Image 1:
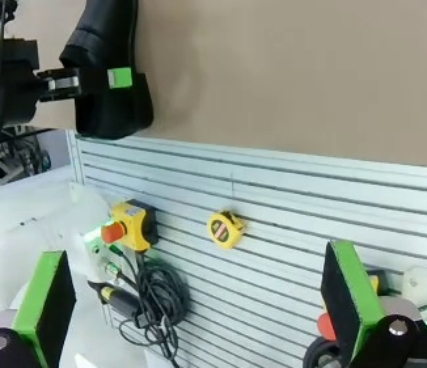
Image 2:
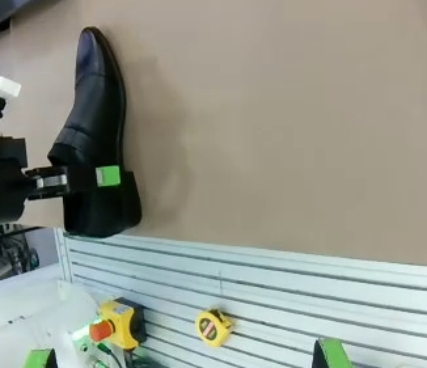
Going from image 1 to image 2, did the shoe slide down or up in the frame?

down

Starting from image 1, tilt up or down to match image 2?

up

